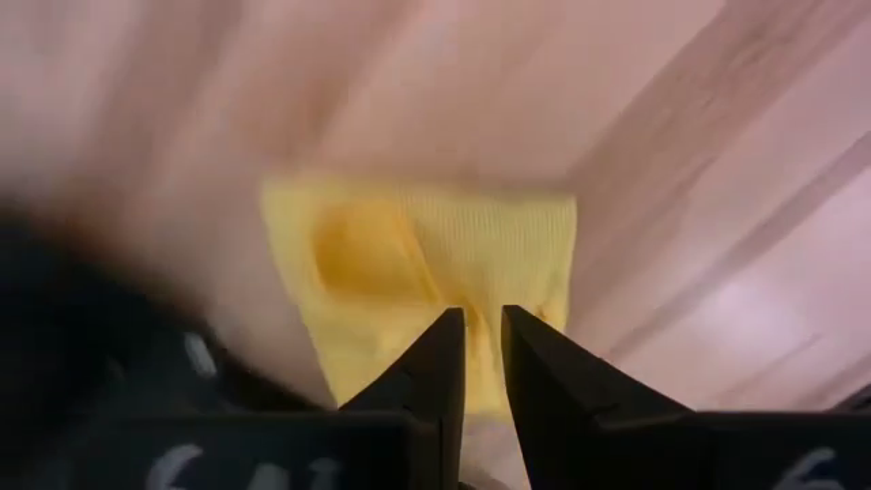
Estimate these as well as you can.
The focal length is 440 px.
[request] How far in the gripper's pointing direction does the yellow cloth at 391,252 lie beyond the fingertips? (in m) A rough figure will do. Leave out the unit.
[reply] 0.09
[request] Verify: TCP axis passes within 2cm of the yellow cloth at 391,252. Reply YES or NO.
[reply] NO
